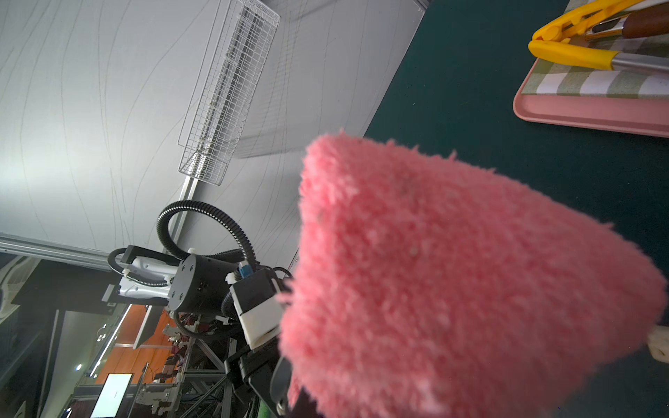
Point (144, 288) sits 0.38m from the camera.
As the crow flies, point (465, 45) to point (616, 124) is 0.33m.
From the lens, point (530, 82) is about 0.32m away.
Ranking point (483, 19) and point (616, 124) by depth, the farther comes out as point (483, 19).
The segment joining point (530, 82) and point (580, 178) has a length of 0.14m.
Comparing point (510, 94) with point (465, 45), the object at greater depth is point (465, 45).
